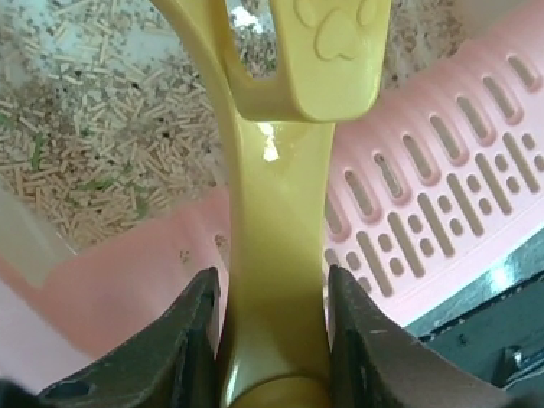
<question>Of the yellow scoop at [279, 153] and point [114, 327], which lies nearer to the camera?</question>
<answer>yellow scoop at [279, 153]</answer>
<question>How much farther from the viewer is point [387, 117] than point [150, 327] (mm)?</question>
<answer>87</answer>
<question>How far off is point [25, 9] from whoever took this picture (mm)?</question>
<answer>218</answer>
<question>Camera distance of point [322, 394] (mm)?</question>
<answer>127</answer>
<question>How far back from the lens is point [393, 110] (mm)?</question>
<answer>193</answer>
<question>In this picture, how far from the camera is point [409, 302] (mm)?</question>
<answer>198</answer>
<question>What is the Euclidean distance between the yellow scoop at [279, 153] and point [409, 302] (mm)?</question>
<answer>111</answer>
